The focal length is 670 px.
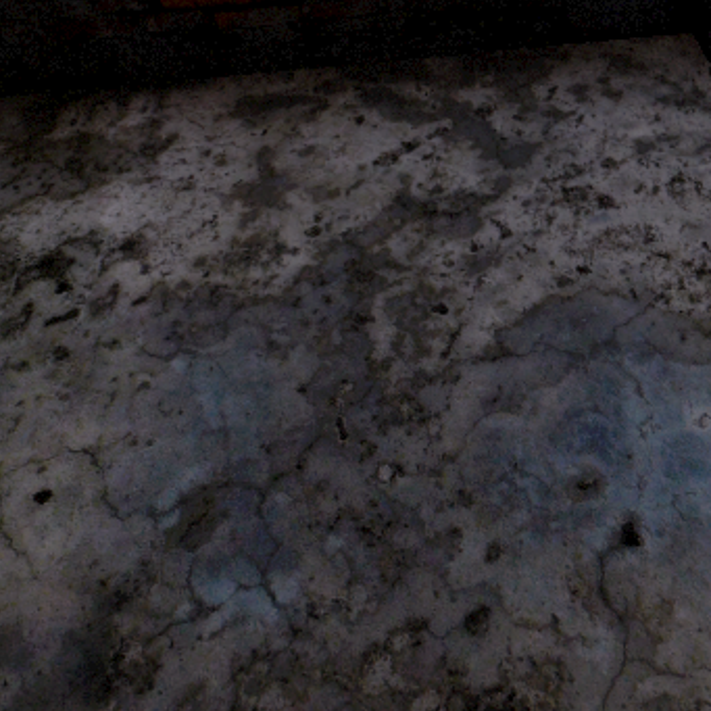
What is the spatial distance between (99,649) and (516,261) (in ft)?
4.98

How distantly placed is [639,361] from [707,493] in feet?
1.36

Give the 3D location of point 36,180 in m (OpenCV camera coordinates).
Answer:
(-1.09, -0.62, 2.51)

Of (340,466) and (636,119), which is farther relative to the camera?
(636,119)

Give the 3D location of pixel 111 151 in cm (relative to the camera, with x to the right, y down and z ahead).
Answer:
(-86, -75, 254)

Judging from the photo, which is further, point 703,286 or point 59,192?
point 59,192

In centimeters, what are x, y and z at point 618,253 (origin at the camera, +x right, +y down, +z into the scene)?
(87, -34, 207)

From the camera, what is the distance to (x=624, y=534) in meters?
1.68

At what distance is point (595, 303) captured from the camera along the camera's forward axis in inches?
78.7

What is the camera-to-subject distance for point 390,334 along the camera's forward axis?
2.04 meters

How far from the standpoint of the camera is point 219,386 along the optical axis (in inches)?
80.2

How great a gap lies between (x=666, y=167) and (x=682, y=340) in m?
0.72

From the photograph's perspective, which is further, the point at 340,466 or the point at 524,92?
the point at 524,92

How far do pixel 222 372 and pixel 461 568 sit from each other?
884 mm

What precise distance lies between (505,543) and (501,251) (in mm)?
926

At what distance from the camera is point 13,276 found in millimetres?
2319

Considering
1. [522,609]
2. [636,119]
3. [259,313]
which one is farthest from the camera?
[636,119]

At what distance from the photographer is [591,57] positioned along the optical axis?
2.52 metres

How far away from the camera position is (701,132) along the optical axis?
227 cm

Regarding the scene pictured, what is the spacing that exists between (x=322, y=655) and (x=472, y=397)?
75 cm

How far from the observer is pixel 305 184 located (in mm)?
2365

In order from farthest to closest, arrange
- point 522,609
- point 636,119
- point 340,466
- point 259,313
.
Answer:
point 636,119
point 259,313
point 340,466
point 522,609

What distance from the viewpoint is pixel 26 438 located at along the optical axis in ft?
6.70
